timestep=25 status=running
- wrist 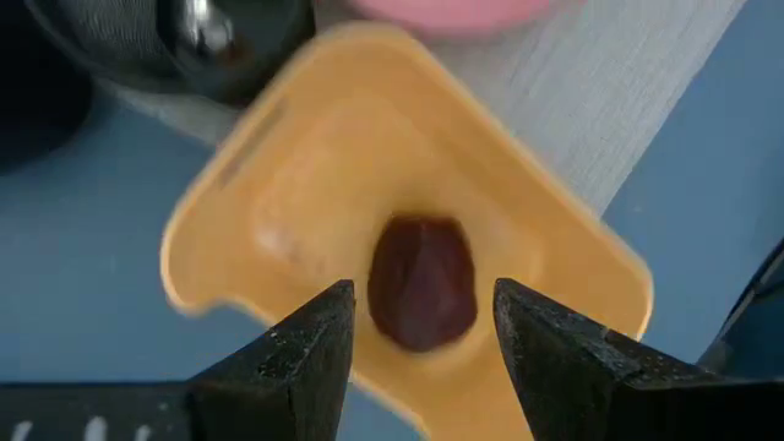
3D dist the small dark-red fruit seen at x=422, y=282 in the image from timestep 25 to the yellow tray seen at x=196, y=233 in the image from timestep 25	10.5 centimeters
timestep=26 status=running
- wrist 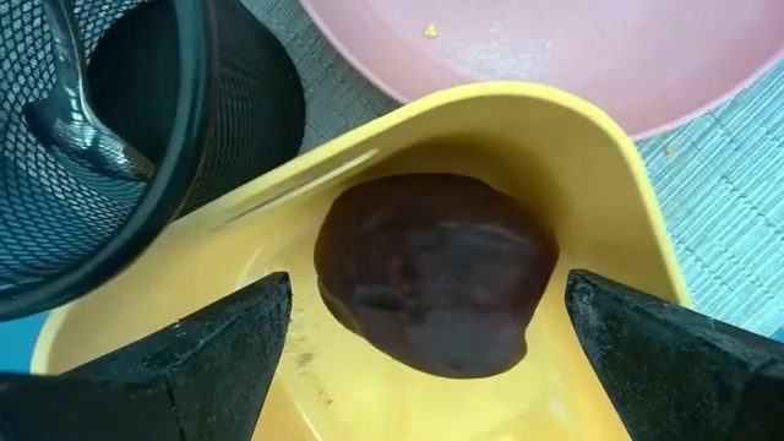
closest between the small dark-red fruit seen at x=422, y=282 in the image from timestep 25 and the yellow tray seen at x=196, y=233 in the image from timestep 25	the yellow tray
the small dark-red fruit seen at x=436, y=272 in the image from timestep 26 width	7.0 centimeters
